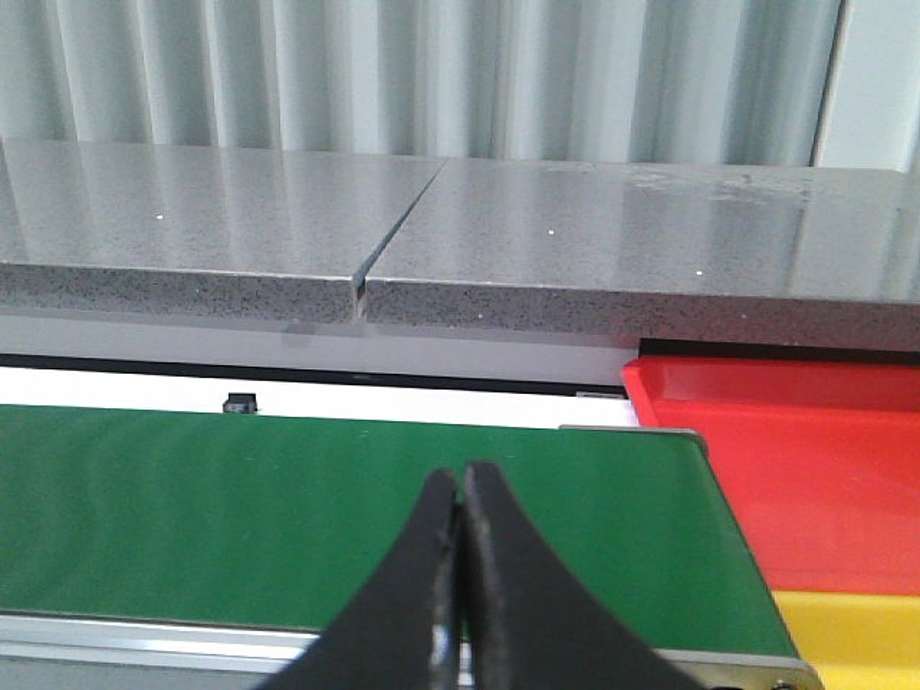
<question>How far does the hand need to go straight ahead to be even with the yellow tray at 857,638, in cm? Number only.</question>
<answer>15.8</answer>
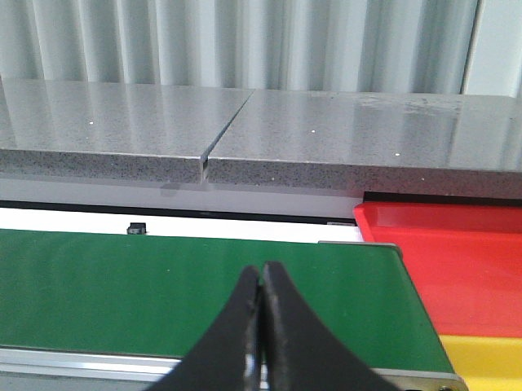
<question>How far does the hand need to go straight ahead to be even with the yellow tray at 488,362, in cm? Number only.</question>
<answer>15.7</answer>
